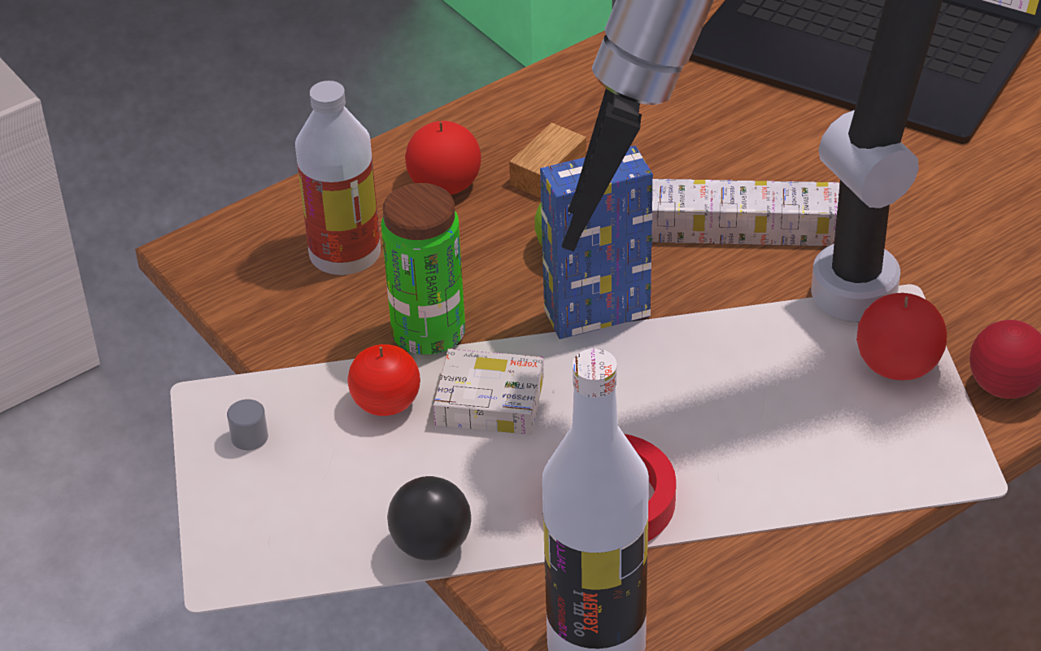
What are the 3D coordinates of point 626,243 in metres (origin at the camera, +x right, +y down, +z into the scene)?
(0.091, -0.070, 1.875)

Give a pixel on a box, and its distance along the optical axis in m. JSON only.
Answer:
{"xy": [744, 211], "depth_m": 1.987}

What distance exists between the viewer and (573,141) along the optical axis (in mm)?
2083

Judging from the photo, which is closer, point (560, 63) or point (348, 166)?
point (348, 166)

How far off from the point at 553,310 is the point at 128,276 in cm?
123.9

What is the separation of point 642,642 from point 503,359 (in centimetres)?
31.7

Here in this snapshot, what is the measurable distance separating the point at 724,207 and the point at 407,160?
0.302m

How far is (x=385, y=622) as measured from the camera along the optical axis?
2.570 m

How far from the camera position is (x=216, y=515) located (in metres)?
1.790

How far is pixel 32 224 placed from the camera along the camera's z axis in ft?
8.816

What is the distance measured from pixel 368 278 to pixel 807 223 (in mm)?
404

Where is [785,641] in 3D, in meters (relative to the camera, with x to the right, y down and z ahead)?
(0.306, 0.365, 2.532)

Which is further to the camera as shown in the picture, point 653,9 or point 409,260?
point 409,260

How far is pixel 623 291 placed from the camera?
1913 mm

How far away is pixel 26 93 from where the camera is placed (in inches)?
102.02

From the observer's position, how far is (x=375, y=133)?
3.232 meters

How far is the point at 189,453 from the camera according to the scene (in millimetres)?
1841

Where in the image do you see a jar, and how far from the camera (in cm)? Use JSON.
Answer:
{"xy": [423, 268], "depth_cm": 184.1}

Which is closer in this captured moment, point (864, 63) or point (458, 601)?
point (458, 601)
